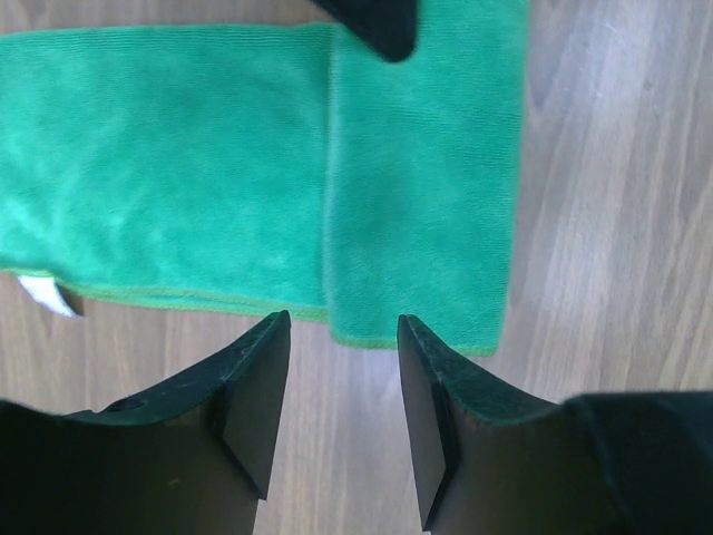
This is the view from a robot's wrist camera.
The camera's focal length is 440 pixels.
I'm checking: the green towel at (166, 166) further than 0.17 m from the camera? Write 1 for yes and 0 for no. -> 1
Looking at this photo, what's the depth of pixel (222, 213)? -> Around 0.241 m
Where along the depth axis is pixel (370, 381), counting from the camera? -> Around 0.251 m
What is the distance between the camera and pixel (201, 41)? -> Around 0.226 m
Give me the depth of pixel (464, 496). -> Around 0.064 m
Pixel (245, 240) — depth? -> Around 0.242 m
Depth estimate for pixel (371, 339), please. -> Around 0.209 m
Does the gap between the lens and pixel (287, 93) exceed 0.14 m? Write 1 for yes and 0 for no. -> 1
